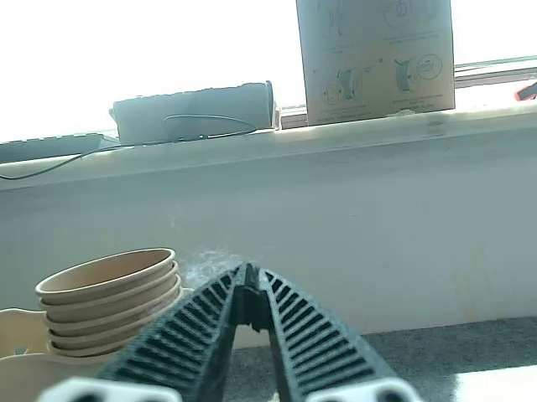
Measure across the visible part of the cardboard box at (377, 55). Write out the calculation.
Real span: about 17.9 cm
Edge pixels: (302, 63), (452, 48)
Span in pixels = sqrt((452 - 302)^2 + (63 - 48)^2) = 151 px
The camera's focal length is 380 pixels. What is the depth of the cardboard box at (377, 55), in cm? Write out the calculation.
Depth = focal length * real span / span in pixels = 380 * 17.9 / 151 = 45.0 cm
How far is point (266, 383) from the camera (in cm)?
40.7
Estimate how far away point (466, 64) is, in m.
0.75
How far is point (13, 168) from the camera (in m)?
0.45
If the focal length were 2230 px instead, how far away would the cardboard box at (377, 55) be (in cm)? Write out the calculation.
Depth = focal length * real span / span in pixels = 2230 * 17.9 / 151 = 264.4 cm
